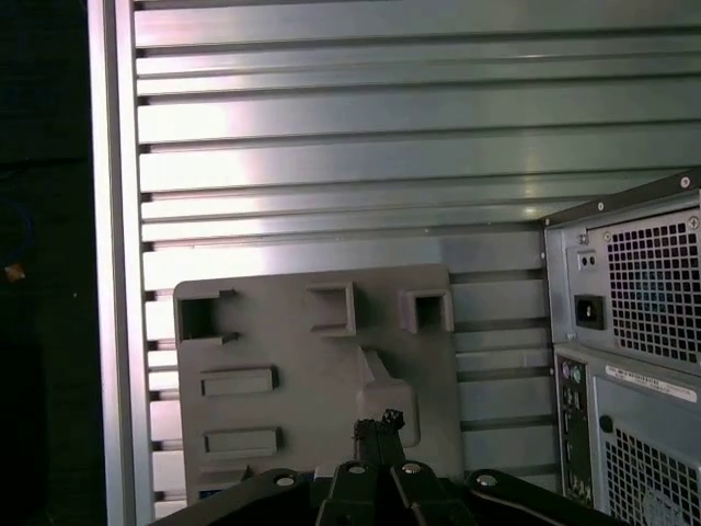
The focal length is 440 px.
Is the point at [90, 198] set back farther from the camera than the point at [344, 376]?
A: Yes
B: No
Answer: A
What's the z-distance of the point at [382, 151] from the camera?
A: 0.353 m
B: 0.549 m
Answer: A
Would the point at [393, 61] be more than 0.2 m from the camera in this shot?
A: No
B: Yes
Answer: B
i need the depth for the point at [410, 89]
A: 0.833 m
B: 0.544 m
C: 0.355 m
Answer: C
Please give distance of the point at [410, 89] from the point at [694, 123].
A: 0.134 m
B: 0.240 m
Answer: B
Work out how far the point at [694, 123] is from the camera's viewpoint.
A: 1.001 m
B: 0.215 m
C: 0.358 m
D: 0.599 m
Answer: C
